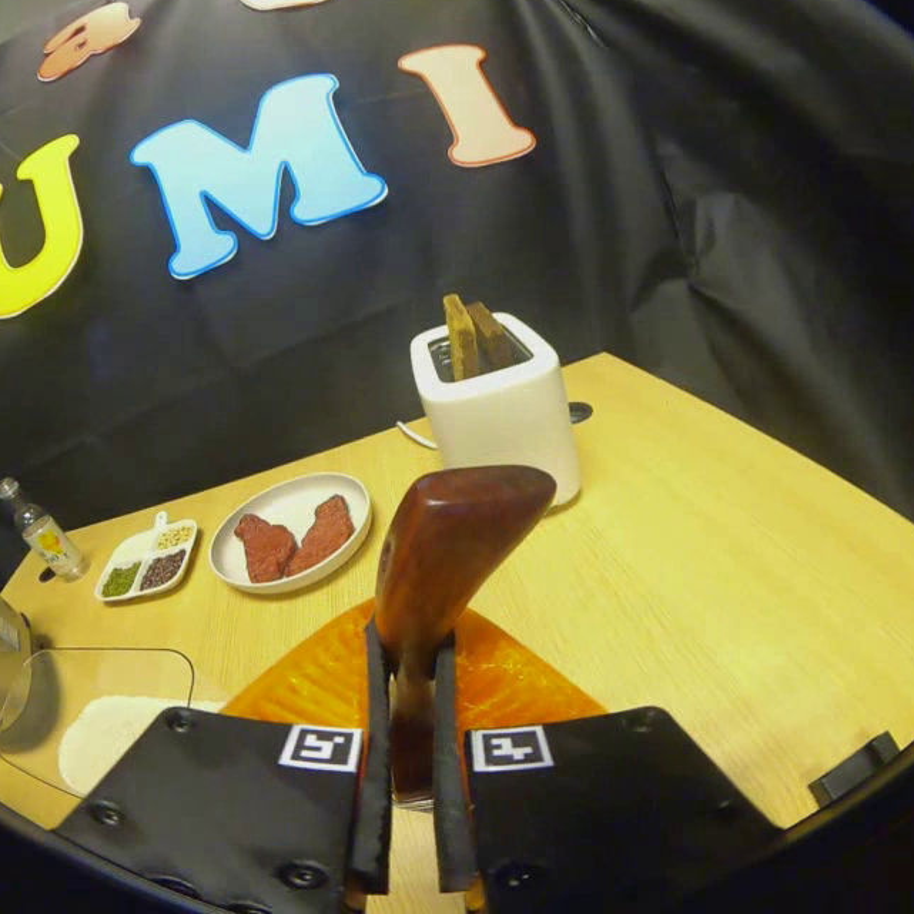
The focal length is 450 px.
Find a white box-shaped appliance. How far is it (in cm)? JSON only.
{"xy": [501, 424], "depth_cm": 34.4}
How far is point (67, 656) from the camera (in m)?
0.336
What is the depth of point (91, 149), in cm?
51.0
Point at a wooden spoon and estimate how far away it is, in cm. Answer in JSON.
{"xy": [469, 512], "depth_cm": 8.1}
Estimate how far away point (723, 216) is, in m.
0.591
